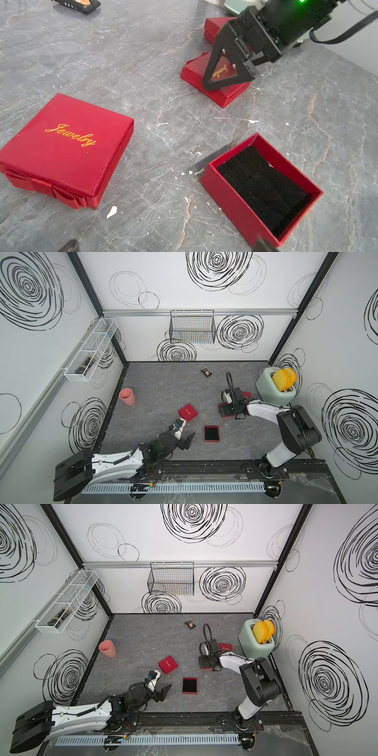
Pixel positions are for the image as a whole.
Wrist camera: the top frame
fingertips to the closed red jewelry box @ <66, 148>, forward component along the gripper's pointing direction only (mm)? roughly 86mm
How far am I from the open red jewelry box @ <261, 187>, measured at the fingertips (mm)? roughly 152mm
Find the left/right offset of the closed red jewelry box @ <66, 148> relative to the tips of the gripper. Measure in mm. left 85mm
